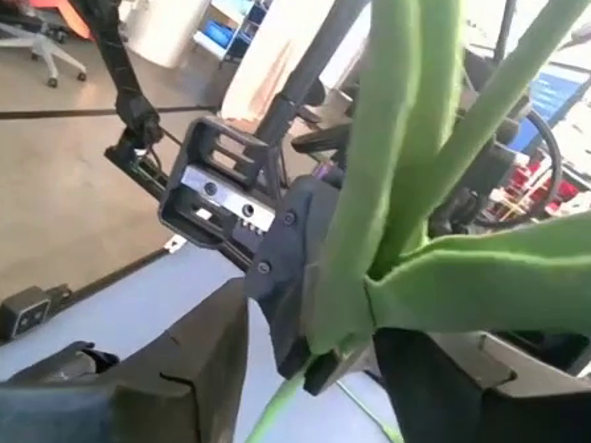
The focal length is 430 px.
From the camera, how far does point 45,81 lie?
277.9 centimetres

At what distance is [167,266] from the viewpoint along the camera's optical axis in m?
0.738

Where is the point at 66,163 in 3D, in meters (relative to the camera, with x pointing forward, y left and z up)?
(2.234, 1.243, 0.315)

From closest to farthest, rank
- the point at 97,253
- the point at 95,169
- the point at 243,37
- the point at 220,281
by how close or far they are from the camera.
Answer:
the point at 220,281 → the point at 97,253 → the point at 95,169 → the point at 243,37

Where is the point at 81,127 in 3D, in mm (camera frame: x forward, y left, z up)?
(2615, 1359, 593)

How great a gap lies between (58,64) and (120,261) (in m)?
2.107

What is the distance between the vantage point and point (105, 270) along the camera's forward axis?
1.779 meters

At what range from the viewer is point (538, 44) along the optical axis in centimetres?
7.6

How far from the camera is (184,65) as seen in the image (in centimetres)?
500.5

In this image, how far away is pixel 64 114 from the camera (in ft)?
8.594

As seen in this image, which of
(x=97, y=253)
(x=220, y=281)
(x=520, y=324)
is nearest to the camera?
(x=520, y=324)

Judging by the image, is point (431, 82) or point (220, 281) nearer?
point (431, 82)

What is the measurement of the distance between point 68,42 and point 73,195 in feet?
6.794

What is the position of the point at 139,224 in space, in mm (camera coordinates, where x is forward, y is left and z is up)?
(2186, 820, -15)

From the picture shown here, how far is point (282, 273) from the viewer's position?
0.588 ft

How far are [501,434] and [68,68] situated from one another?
12.444ft

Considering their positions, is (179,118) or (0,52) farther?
(179,118)

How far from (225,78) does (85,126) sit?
2.624m

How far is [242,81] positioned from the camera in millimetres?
3990

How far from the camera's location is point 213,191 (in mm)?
208

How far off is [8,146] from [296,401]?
2.112 metres

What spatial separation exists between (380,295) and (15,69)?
10.988 ft

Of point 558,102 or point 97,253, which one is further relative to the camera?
point 97,253
